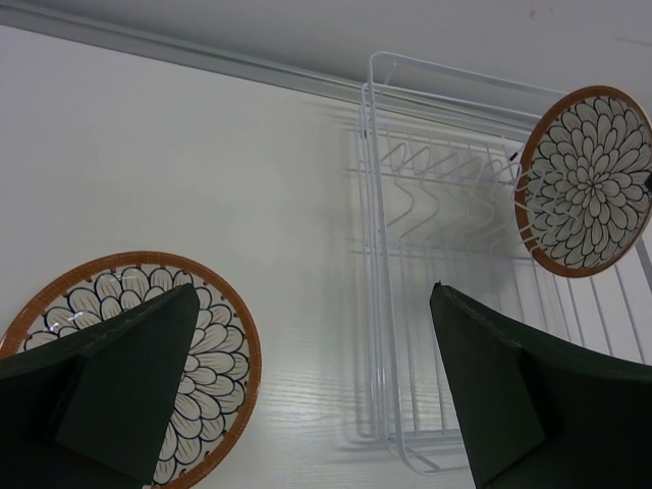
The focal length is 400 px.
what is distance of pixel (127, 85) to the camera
46.4 centimeters

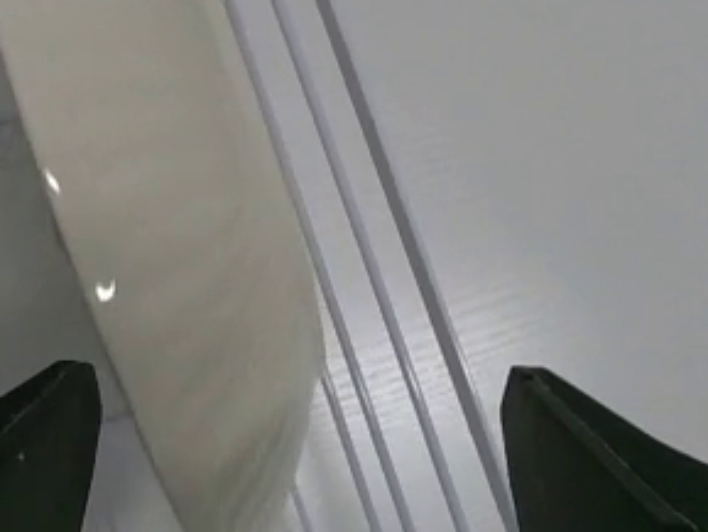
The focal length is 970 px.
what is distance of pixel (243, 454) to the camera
17.9 centimeters

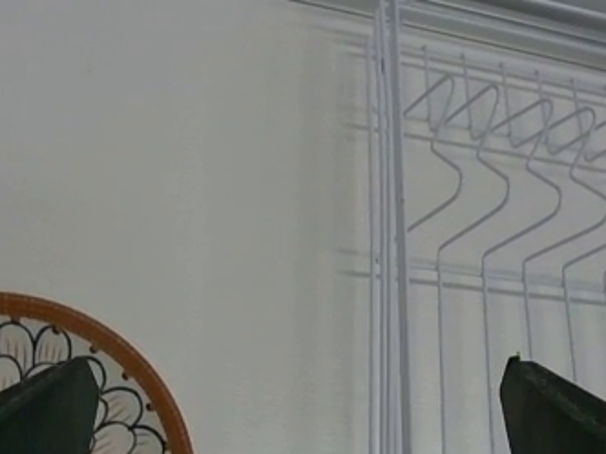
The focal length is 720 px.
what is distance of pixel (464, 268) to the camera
47.3 centimeters

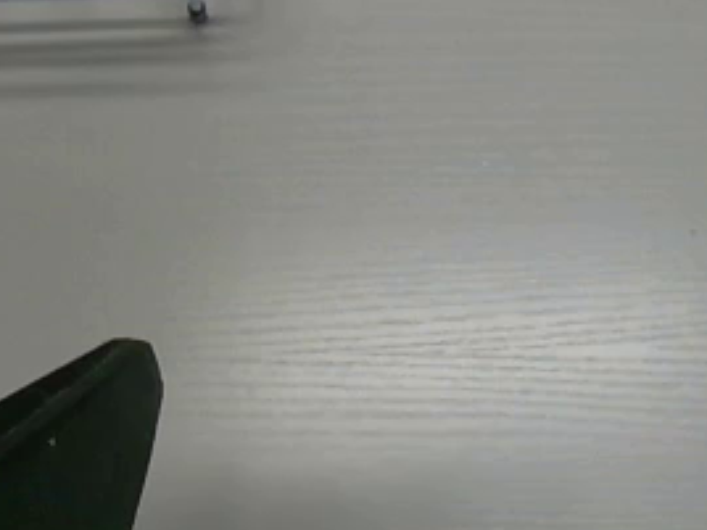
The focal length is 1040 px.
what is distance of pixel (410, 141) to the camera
32.4 centimeters

